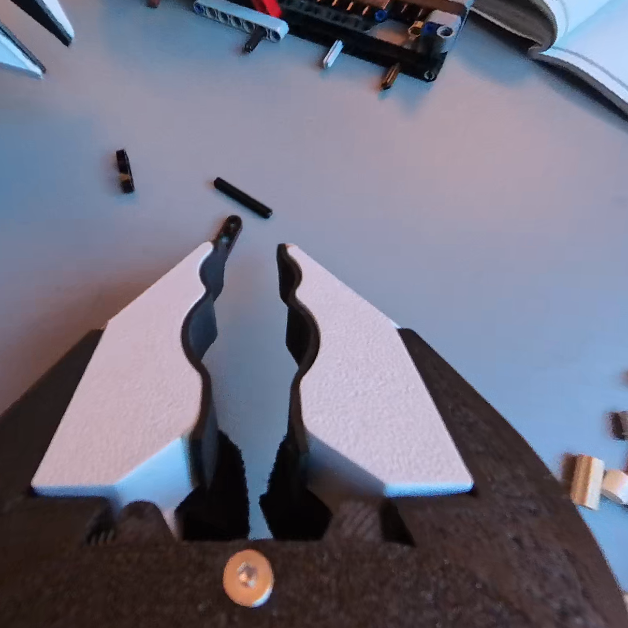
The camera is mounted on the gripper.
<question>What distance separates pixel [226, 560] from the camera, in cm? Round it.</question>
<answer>5</answer>
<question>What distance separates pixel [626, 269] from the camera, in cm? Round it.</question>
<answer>19</answer>
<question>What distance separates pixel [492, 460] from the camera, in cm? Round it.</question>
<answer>7</answer>
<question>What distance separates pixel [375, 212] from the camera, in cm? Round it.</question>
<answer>19</answer>
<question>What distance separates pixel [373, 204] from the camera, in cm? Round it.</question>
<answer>19</answer>
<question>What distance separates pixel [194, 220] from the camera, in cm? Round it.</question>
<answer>18</answer>
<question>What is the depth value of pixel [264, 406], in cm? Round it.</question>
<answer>16</answer>
